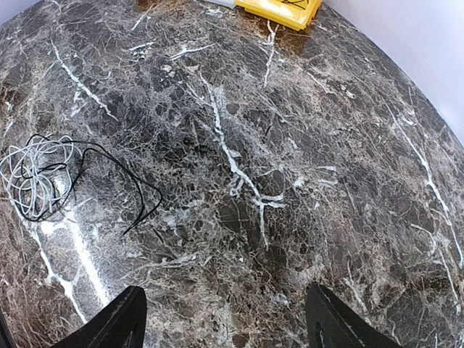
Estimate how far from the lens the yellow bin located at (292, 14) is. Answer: 31.7 cm
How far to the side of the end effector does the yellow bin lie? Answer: Right by 10.1 cm
